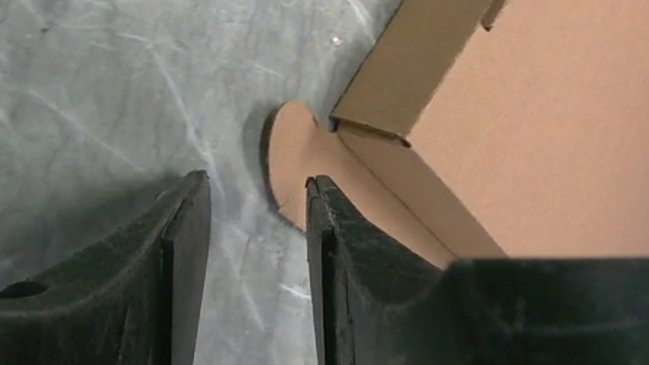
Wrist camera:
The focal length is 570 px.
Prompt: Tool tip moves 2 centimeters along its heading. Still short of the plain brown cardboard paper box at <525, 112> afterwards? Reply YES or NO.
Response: YES

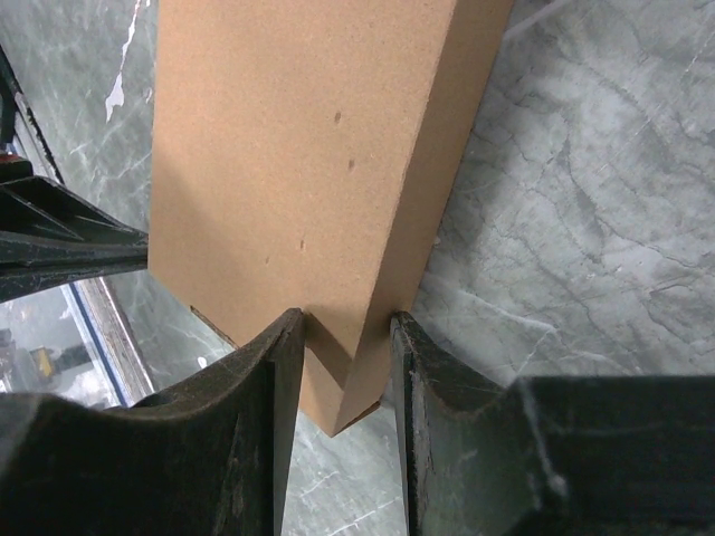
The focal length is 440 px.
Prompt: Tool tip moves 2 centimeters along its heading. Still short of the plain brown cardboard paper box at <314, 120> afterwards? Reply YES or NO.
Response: YES

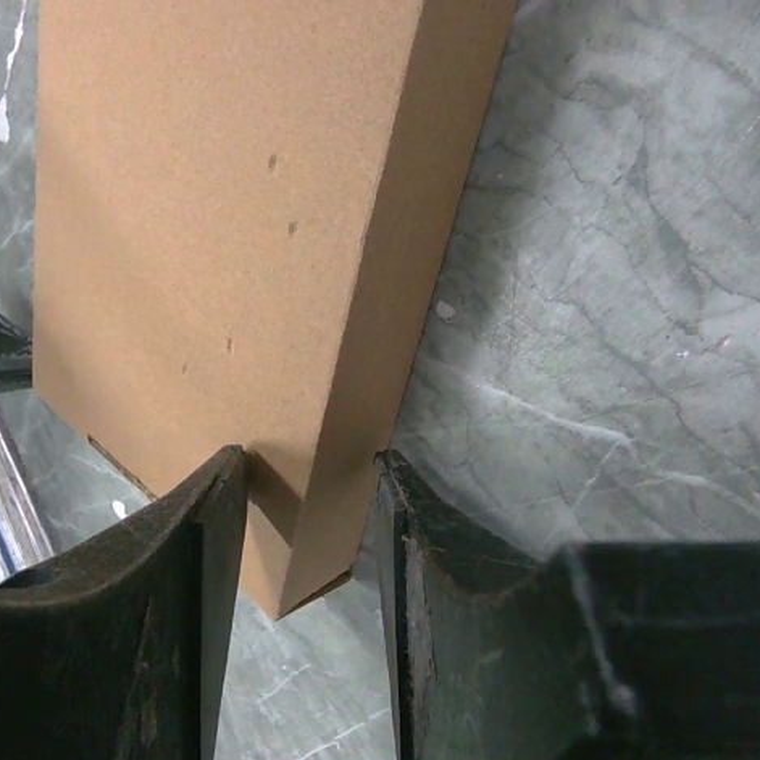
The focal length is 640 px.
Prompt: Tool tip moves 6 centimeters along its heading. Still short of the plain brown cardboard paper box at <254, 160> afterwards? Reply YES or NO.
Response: NO

